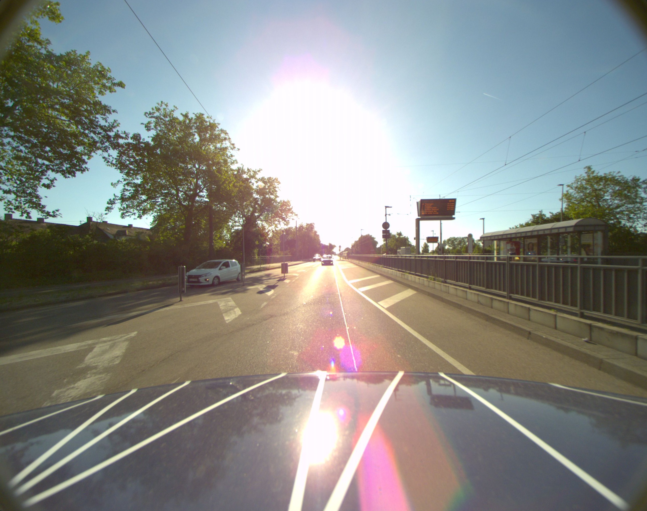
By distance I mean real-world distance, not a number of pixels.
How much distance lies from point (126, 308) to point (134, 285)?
631 centimetres

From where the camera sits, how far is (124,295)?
36.1ft

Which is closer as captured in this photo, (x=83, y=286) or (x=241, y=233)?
(x=83, y=286)

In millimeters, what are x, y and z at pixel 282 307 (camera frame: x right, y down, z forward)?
(-1387, 1619, 7506)

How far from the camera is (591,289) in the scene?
10.9 feet

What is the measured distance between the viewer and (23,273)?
39.4ft

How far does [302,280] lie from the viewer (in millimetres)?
15301

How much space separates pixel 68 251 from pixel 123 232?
60520mm

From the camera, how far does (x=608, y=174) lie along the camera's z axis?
87.7 ft

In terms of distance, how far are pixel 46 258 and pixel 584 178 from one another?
162 feet

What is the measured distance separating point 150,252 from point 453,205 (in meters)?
21.9

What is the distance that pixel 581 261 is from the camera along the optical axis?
1424 centimetres

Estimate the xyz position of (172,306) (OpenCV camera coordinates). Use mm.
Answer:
(-5459, 1732, 8144)

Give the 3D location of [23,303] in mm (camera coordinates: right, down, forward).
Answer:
(-11662, 1768, 8785)

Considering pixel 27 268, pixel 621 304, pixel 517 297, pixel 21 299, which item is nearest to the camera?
pixel 621 304

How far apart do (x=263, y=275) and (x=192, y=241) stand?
363 inches

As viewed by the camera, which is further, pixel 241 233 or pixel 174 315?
pixel 241 233

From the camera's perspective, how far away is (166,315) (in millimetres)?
6895

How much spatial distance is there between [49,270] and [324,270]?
725 inches

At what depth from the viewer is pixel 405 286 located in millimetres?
10254

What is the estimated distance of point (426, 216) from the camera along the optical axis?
10.5 metres

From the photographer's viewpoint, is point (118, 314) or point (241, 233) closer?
point (118, 314)

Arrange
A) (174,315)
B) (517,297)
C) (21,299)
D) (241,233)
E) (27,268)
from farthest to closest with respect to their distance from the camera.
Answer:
(241,233) → (27,268) → (21,299) → (174,315) → (517,297)
